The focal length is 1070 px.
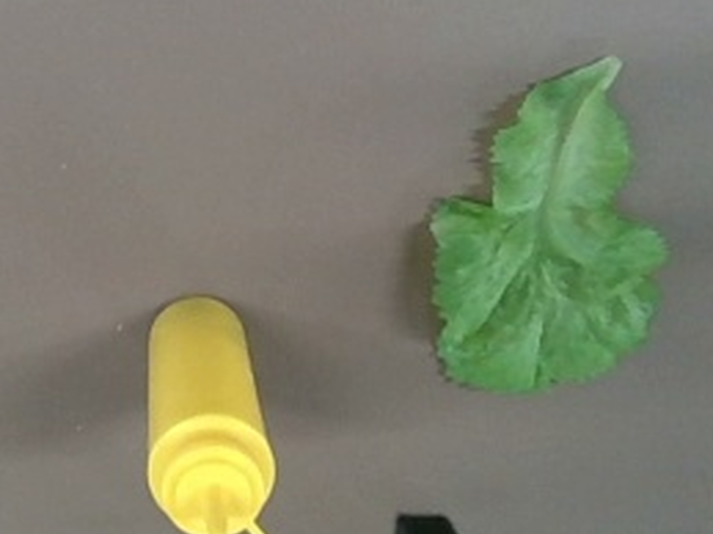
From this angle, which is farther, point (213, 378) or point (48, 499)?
point (48, 499)

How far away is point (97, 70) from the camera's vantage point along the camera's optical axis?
0.479 metres

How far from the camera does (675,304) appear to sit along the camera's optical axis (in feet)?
1.887

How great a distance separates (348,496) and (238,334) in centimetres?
12.4

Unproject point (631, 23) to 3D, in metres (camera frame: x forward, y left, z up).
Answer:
(0.522, -0.128, 0.116)

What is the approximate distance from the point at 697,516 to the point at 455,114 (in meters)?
0.259

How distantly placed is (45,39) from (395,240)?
0.195m

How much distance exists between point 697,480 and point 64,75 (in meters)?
0.390

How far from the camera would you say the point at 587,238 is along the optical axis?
526mm

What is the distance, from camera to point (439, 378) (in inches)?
22.24

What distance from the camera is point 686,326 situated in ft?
1.903

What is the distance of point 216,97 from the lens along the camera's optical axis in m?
0.495

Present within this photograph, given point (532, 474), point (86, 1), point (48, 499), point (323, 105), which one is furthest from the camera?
point (532, 474)

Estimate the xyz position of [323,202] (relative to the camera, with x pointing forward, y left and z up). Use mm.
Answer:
(522, 17, 32)

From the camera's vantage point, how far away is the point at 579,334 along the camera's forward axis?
55.9 cm

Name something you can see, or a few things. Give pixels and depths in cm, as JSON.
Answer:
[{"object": "lettuce leaf", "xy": [549, 243], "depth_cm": 53.6}, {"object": "yellow squeeze bottle", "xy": [210, 414], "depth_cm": 39.7}]

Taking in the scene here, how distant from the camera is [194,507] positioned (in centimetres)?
38.8

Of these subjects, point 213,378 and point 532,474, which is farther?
point 532,474
